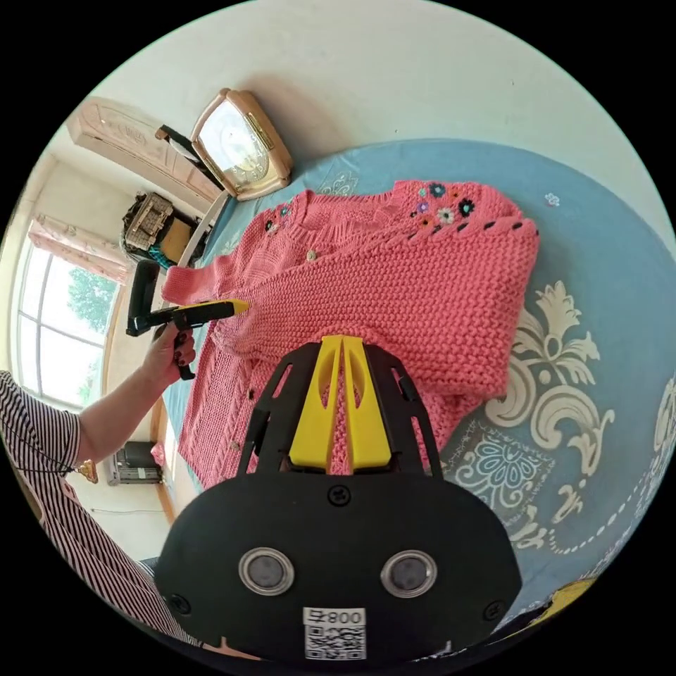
(1) What's the camera's distance to the surface at (x=441, y=214)? (Unit: centimetres) Answer in JSON.
Solution: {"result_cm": 17}
(2) Say the depth of the surface at (x=224, y=413). (Unit: centimetres) Answer in JSON.
Solution: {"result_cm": 29}
(3) From the surface at (x=486, y=470), how far is the surface at (x=387, y=339)? (Unit: centimetres) Answer in JSON.
Solution: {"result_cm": 15}
(4) What distance separates the surface at (x=486, y=470) from the camera? (Unit: centimetres) Answer in JSON.
Solution: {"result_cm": 12}
